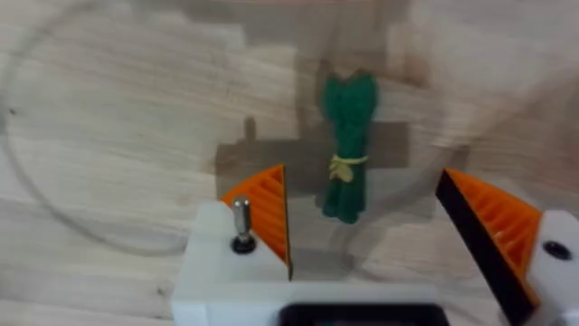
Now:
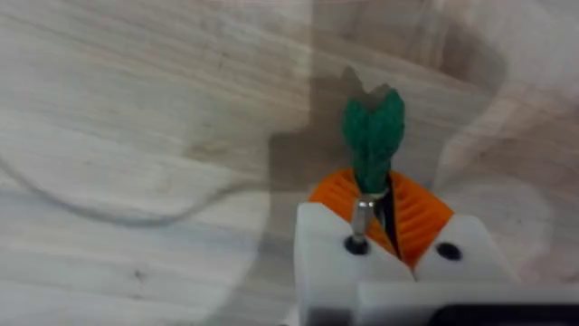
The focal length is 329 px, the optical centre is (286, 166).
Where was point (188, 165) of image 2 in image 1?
[204, 178]
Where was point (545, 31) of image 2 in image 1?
[483, 45]
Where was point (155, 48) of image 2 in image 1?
[176, 82]
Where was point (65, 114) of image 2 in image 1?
[104, 141]
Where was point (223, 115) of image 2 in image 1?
[231, 132]
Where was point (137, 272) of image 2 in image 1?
[158, 289]
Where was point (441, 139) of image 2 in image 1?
[416, 140]
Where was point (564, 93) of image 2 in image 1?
[513, 94]
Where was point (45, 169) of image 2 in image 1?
[85, 191]
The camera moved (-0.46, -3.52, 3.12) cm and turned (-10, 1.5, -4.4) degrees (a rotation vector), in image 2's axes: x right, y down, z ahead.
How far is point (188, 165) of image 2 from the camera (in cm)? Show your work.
In image 1: (204, 178)
Lens distortion: small
Without the rotation = (204, 178) rotated by (10, -1.5, 4.4) degrees = (195, 113)
Disparity in y = 113 − 165 = -52 px
Pixels from centre = 113 − 166 = -53 px
Depth = (focal length × move down − pixels from centre × move ahead) ÷ disparity = (329 × (-3.52) − (-53) × 3.12) ÷ (-52) = (-1158.08 − (-165.36)) ÷ (-52) = -992.72 ÷ (-52) = 19.1 cm
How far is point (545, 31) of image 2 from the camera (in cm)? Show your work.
In image 1: (483, 45)
Lens distortion: small
Without the rotation = (483, 45) rotated by (10, -1.5, 4.4) degrees = (498, -6)
Disparity in x = 498 − 545 = -47 px
Pixels from centre = 498 − 286 = 212 px
Depth = (focal length × move right − pixels from centre × move ahead) ÷ disparity = (329 × (-0.46) − 212 × 3.12) ÷ (-47) = (-151.34 − 661.44) ÷ (-47) = -812.78 ÷ (-47) = 17.3 cm
